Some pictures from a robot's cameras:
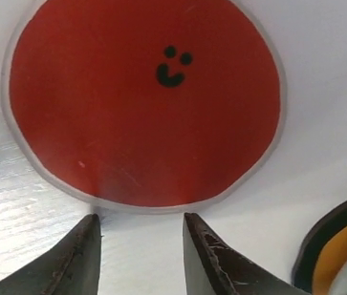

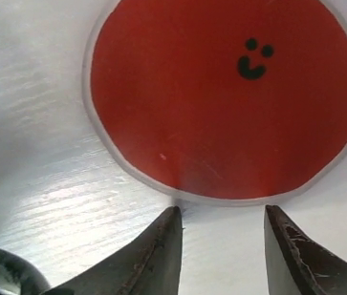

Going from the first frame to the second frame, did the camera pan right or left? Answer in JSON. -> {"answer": "left"}
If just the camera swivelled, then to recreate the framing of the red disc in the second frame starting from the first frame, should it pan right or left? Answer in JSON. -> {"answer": "left"}
